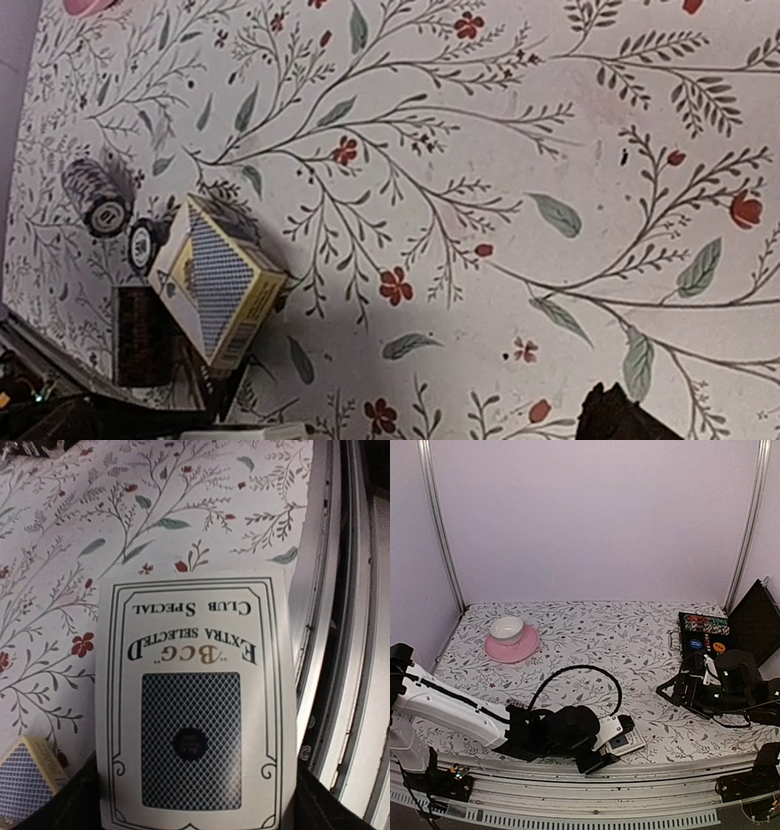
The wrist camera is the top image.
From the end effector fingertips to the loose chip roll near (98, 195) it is 36.4 cm.
